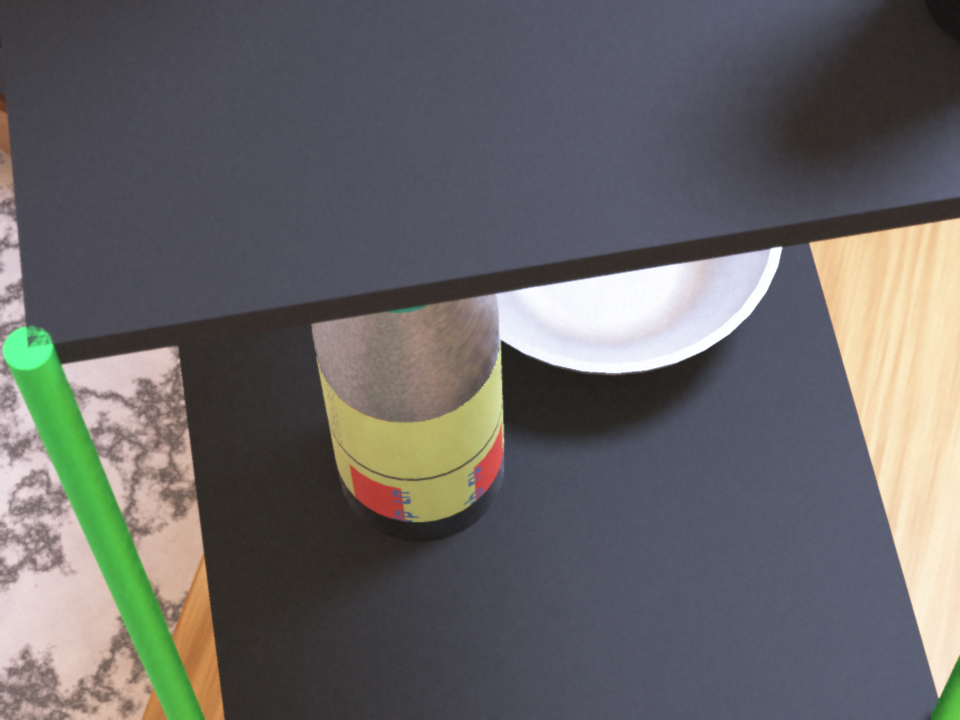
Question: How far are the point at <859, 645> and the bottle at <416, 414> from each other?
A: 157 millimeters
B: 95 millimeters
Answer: A: 157 millimeters

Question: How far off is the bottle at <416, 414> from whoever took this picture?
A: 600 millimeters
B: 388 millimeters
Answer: A: 600 millimeters

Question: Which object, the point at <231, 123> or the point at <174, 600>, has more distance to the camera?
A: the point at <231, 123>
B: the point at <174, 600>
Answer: B: the point at <174, 600>

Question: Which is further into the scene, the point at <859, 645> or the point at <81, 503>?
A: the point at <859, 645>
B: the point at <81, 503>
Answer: A: the point at <859, 645>

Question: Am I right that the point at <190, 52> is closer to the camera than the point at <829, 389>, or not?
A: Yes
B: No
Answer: A: Yes

